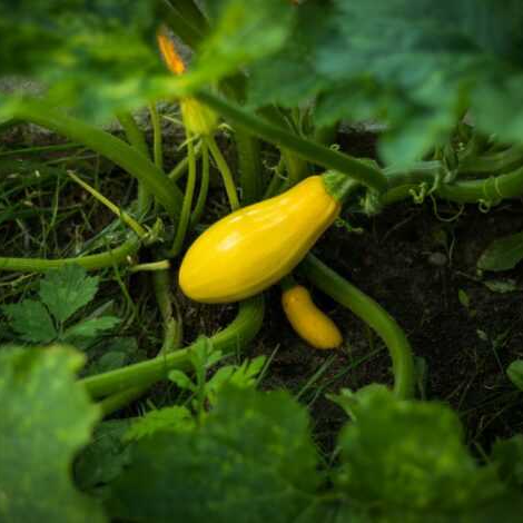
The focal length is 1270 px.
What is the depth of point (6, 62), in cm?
85.9
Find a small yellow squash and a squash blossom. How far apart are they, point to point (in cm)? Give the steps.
Small yellow squash: at (259, 242), depth ~ 121.9 cm
Squash blossom: at (187, 105), depth ~ 105.3 cm
Offset in the image plane ~ 12.7 cm
Depth offset = 121.9 - 105.3 = 16.6 cm
Total distance = sqrt(offset in the image plane**2 + depth offset**2) = sqrt(12.7**2 + 16.6**2) = 20.9 cm
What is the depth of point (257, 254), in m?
1.220
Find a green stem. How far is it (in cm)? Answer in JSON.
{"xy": [47, 264], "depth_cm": 124.2}
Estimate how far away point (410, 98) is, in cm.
87.8
